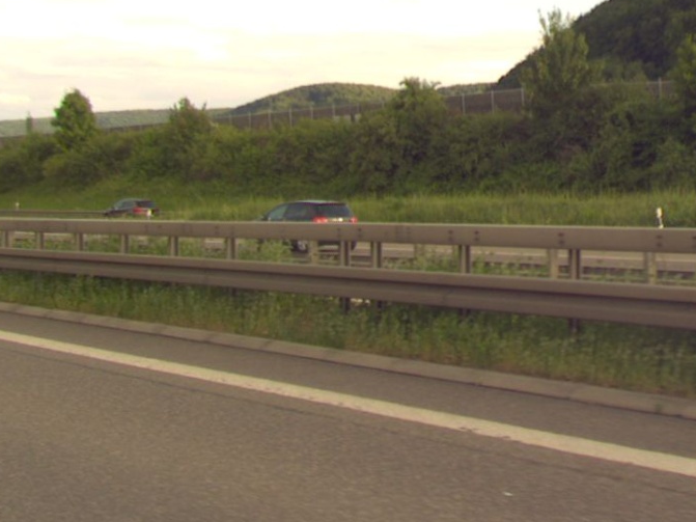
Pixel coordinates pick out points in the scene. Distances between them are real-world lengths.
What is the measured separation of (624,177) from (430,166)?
14427 mm

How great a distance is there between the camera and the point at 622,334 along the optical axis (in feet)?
27.7

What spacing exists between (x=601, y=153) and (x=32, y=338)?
143 ft

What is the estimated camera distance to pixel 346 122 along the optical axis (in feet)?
258

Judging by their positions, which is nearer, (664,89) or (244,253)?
(244,253)

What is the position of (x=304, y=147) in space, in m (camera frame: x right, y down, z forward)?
(-2.76, -7.52, 71.80)

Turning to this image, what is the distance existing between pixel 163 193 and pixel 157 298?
232 ft

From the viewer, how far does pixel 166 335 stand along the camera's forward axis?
1217cm

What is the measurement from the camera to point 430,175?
61.6m

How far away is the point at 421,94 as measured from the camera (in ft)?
221

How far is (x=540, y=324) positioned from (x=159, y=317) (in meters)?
5.38

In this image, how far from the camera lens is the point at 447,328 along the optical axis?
372 inches

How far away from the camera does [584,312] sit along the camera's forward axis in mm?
8062

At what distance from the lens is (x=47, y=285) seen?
54.2ft

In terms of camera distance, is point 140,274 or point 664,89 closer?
point 140,274

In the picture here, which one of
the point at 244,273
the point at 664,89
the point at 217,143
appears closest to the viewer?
the point at 244,273

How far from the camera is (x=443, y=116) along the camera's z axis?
210 ft

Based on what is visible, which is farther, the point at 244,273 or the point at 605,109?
the point at 605,109

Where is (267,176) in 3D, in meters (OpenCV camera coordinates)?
(-5.33, -5.72, 73.47)

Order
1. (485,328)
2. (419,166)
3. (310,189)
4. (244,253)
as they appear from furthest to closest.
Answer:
(310,189)
(419,166)
(244,253)
(485,328)

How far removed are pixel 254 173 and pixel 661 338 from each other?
67458mm

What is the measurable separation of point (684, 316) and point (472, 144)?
53047 millimetres

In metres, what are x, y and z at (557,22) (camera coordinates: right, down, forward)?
(12.04, -13.38, 58.05)
